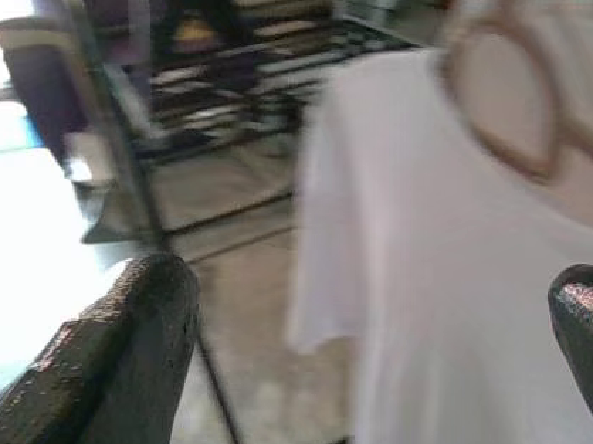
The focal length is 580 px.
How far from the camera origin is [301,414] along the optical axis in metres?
0.995

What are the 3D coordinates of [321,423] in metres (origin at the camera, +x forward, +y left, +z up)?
(0.976, -0.044, -0.348)

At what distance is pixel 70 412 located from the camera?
0.062 metres

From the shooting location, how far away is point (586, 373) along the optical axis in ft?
0.291

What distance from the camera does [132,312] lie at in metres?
0.078

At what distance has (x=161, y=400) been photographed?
85 mm

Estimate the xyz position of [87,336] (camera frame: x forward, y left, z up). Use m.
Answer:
(0.072, 0.025, -0.014)

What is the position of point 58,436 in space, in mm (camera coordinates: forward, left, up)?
(60, 24, -22)

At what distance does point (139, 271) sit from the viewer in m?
0.092

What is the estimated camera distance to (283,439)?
961 mm

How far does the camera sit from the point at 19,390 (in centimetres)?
6.5

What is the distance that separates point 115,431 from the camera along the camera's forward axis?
0.225 feet
